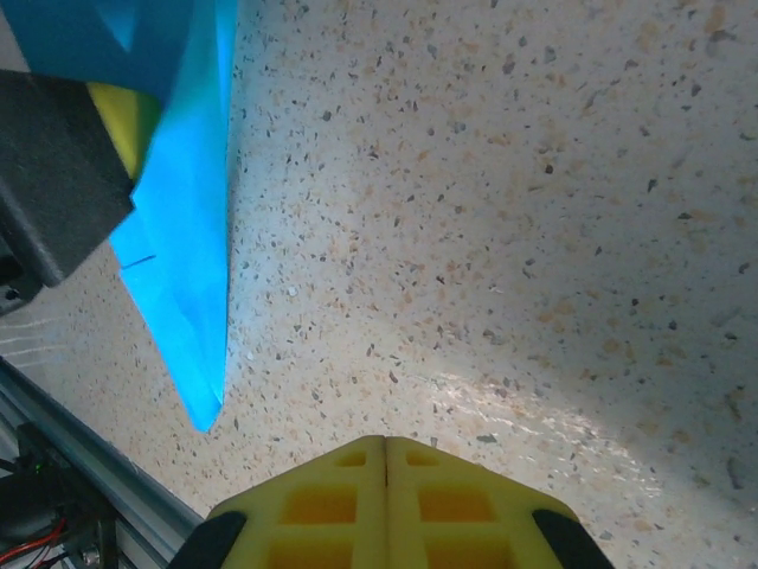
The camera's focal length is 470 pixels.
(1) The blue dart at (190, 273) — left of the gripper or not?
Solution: Yes
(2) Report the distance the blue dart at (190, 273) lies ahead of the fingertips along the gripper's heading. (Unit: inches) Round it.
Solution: 4 inches ahead.
